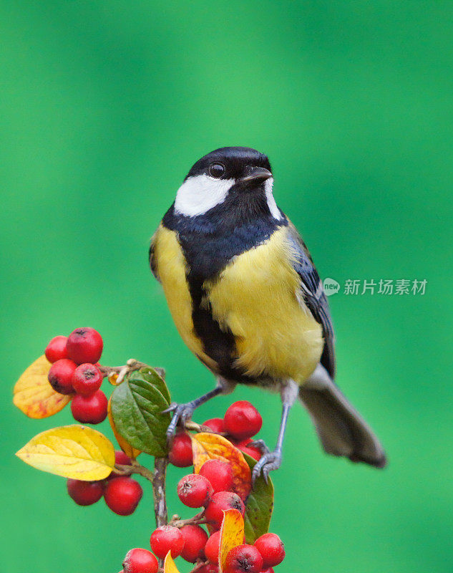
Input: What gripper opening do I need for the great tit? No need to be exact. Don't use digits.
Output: five centimetres
